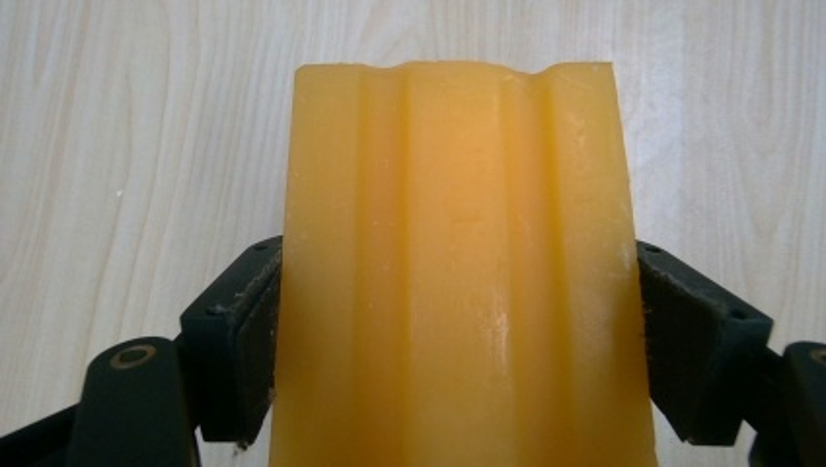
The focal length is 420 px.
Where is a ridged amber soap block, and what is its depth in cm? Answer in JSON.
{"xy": [460, 359], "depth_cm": 7.5}
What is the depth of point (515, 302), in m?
0.08
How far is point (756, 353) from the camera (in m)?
0.07
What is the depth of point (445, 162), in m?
0.08
